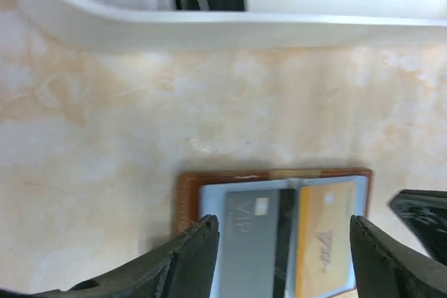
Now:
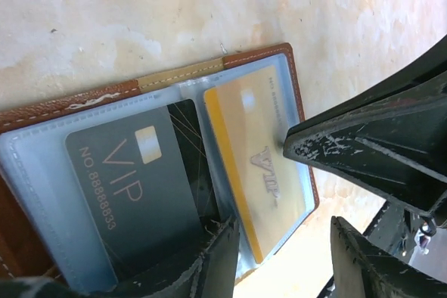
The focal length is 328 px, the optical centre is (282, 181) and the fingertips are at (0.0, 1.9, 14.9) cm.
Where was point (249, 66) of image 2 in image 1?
[337, 178]
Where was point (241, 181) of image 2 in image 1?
[305, 244]
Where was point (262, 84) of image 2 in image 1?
[343, 191]
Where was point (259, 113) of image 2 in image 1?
[333, 208]
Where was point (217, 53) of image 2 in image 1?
[322, 166]
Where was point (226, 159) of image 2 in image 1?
[301, 228]
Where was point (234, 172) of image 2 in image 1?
[303, 237]
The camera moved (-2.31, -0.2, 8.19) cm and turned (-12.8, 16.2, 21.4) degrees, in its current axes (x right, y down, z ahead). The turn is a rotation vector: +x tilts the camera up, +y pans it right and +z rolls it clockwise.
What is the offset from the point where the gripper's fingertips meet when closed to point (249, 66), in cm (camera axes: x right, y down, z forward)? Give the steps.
In image 1: (337, 178)
Lens distortion: small
Corrected for the turn = (337, 178) rotated by (12.8, -16.2, -21.4) degrees = (227, 102)
Shift in y = 102 - 66 = 36 px
Pixels from centre = 102 - 181 = -79 px
Depth = (focal length · move down - pixels from centre · move ahead) / shift = (328 · (-0.2) - (-79) · 8.19) / 36 = (-65.6 - (-647.01)) / 36 = 581.41 / 36 = 16.2 cm
Right of the camera = (x - centre x) · depth / focal length = (249 - 282) · 16.2 / 328 = -1.6 cm
Down from the camera = (y - centre y) · depth / focal length = (66 - 181) · 16.2 / 328 = -5.7 cm
Offset = (right, down, depth) - fingertips = (-1.6, -5.7, 16.2) - (0.0, 1.9, 14.9) = (-1.6, -7.6, 1.3) cm
Between the fingers? no
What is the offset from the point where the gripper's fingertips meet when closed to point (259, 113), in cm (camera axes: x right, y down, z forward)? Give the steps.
In image 1: (333, 208)
Lens distortion: small
Corrected for the turn = (333, 208) rotated by (12.8, -16.2, -21.4) degrees = (234, 132)
Shift in x = 234 - 259 = -25 px
Pixels from centre = 234 - 282 = -48 px
Depth = (focal length · move right - pixels from centre · move ahead) / shift = (328 · (-2.31) - (-48) · 8.19) / (-25) = (-757.68 - (-393.12)) / (-25) = -364.56 / (-25) = 14.6 cm
Right of the camera = (x - centre x) · depth / focal length = (259 - 282) · 14.6 / 328 = -1.0 cm
Down from the camera = (y - centre y) · depth / focal length = (113 - 181) · 14.6 / 328 = -3.0 cm
Offset = (right, down, depth) - fingertips = (-1.0, -3.0, 14.6) - (0.0, 1.9, 14.9) = (-1.0, -4.9, -0.3) cm
Between the fingers? no
